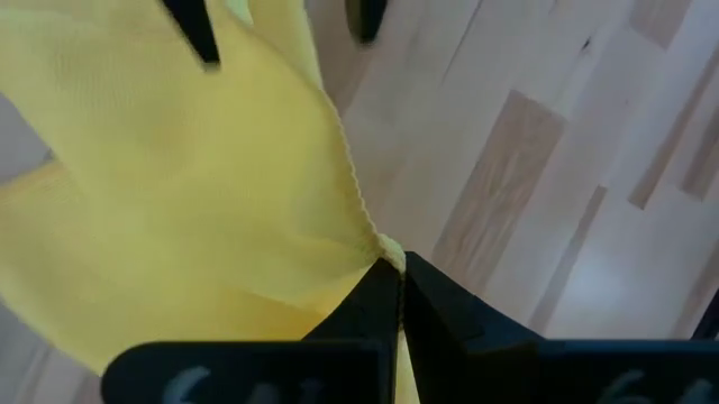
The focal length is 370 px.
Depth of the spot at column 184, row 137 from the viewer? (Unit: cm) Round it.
18 cm or so.
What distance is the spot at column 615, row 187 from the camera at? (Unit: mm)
Its depth is about 254 mm.
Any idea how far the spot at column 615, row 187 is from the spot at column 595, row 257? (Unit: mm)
I get 51 mm.
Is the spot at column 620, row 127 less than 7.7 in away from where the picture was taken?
no
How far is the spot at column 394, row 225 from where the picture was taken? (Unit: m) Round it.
0.23 m, roughly.
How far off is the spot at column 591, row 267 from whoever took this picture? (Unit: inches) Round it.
That's 10 in.
